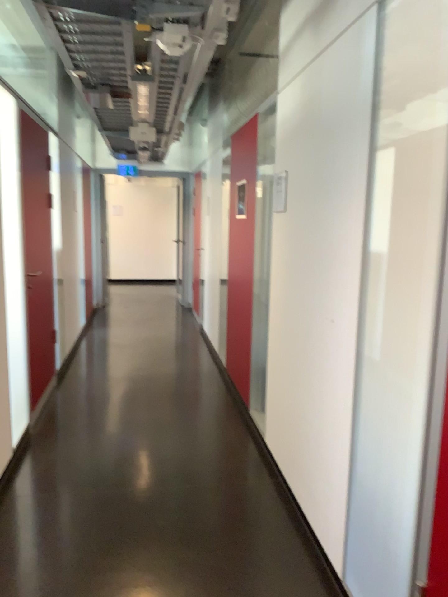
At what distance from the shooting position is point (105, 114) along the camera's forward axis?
4246 millimetres

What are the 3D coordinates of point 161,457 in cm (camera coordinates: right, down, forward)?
(-39, 97, 304)

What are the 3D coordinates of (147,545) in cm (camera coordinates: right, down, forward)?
(-35, 110, 222)

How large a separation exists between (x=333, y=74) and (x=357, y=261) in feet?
2.56

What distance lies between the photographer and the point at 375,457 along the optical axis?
5.37 ft

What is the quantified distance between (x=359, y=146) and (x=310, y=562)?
1710mm

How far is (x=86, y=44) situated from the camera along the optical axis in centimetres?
258

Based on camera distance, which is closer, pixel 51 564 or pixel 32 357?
pixel 51 564

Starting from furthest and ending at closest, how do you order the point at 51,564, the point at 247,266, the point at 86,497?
the point at 247,266 → the point at 86,497 → the point at 51,564

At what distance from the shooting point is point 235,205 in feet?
13.4

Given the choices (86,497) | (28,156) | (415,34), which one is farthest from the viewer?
(28,156)

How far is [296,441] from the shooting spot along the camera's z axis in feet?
8.11

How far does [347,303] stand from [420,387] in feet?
1.77

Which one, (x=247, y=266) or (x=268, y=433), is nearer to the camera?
(x=268, y=433)

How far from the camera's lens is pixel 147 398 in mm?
3990

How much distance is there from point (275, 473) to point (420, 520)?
1576 millimetres

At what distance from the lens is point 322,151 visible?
2.11 meters

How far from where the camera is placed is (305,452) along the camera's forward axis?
91.6 inches

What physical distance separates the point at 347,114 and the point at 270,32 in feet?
4.58

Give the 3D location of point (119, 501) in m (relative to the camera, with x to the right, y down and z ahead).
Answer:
(-0.54, 1.04, 2.55)

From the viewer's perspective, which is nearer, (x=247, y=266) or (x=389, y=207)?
(x=389, y=207)

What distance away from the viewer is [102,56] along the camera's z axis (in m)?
2.74

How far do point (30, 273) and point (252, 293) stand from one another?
1.48m
